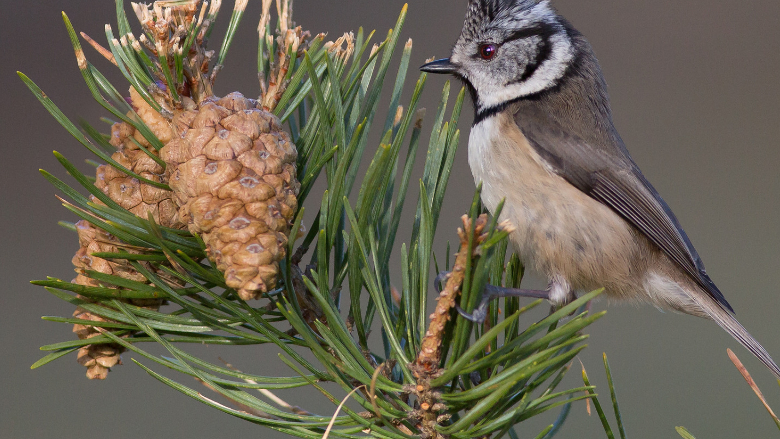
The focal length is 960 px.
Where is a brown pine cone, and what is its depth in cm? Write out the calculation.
Pixel: (235, 187)
Edges: (212, 96), (258, 296)
Apparent size = √((258 - 212)² + (296 - 96)²) = 205 px
Physical size ≈ 4.3 cm
Distance from the camera = focal length × physical size / apparent size = 960 × 4.3 / 205 = 20.1 cm
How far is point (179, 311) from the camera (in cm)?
22.2
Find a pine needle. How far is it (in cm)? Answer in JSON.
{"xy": [330, 426], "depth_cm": 20.2}
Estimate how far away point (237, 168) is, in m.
0.201
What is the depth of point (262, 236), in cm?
19.9
